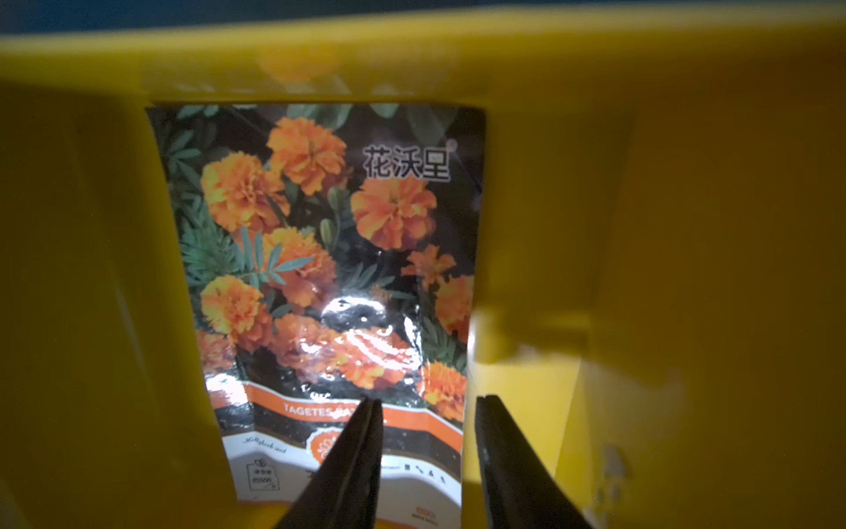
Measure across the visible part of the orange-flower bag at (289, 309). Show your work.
True size ≈ 11.0 cm
Endpoints: (192, 306), (469, 317)
Size in the image = √((469 − 192)² + (317 − 306)²) = 277 px
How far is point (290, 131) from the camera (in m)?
0.095
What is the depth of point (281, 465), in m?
0.140
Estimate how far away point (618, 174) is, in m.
0.087
